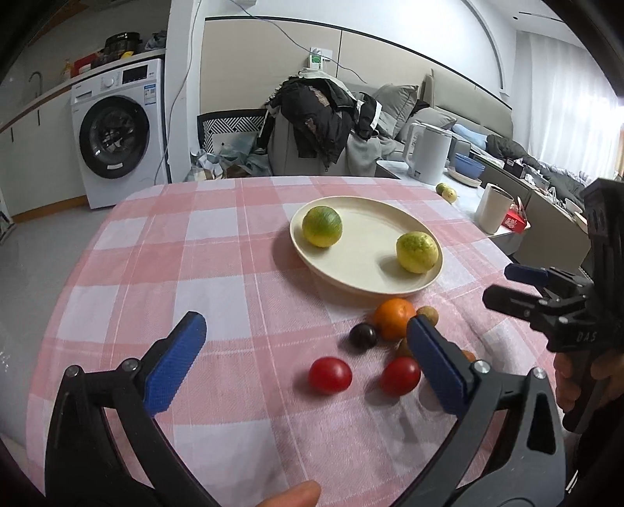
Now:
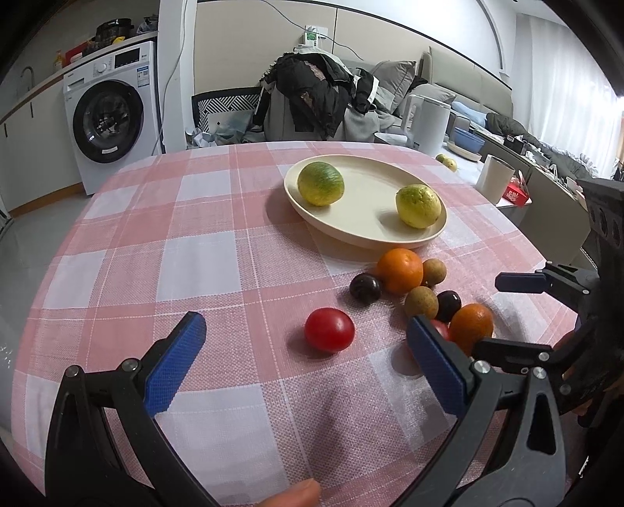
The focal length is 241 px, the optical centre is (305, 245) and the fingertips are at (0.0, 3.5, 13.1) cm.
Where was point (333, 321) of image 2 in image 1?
[333, 367]
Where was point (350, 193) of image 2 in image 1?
[352, 237]
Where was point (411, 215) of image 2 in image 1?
[409, 260]
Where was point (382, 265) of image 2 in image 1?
[378, 315]
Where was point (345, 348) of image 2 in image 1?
[344, 389]
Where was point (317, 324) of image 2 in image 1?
[319, 370]
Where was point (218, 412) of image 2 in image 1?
[232, 441]
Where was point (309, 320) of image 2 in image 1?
[312, 367]
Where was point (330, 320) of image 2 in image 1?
[331, 367]
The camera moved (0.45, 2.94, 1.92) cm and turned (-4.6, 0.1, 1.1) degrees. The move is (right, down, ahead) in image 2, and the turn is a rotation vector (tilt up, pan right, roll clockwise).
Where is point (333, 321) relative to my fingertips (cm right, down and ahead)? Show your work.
Match in image 1: (333, 367)
Lens distortion: too large to triangulate
Depth by eye ≈ 14.8 cm
Right of the camera ≈ 1.7 cm
Down from the camera ≈ 4.9 cm
From the fingertips = (right, down, depth) − fingertips = (1.7, 4.9, 14.8) − (0.0, 3.5, 13.1) = (1.7, 1.4, 1.7) cm
Would closing now pinch that exact spot? maybe
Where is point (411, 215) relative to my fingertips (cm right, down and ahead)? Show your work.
Match in image 1: (409, 260)
Lens distortion: too large to triangulate
Depth by eye ≈ 24.7 cm
Right of the camera ≈ 11.7 cm
Down from the camera ≈ -3.3 cm
From the fingertips = (right, down, depth) − fingertips = (11.7, -3.3, 24.7) − (0.0, 3.5, 13.1) = (11.7, -6.8, 11.6) cm
Would closing now pinch that exact spot? no
